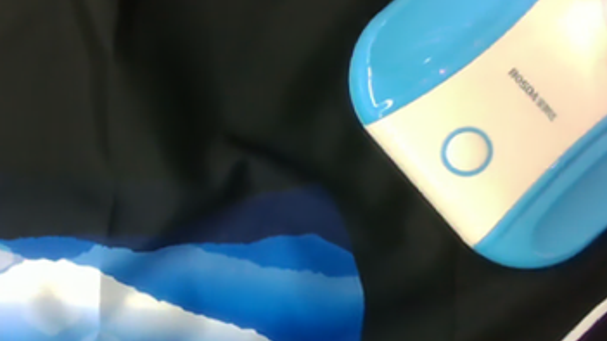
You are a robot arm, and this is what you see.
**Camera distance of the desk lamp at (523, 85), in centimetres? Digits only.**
43.5

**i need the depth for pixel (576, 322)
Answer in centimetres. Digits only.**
47.3

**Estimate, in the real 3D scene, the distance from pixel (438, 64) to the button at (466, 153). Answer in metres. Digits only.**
0.050

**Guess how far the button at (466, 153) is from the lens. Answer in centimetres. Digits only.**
43.5

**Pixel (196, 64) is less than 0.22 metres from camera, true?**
no

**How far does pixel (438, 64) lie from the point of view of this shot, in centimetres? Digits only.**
43.6

